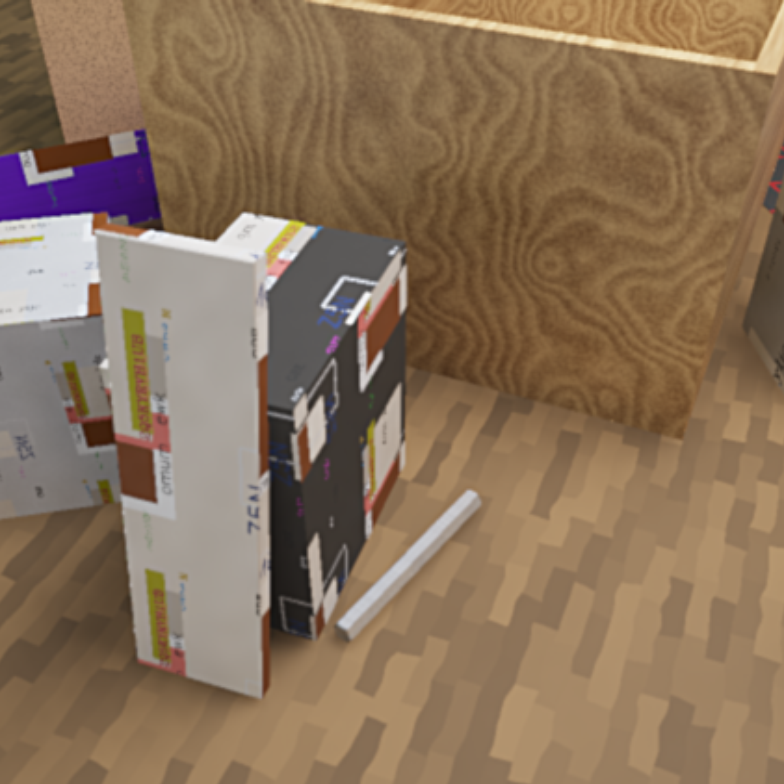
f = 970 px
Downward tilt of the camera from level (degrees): 39
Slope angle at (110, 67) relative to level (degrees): 90
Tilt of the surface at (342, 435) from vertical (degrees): 0
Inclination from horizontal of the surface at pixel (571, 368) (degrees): 90
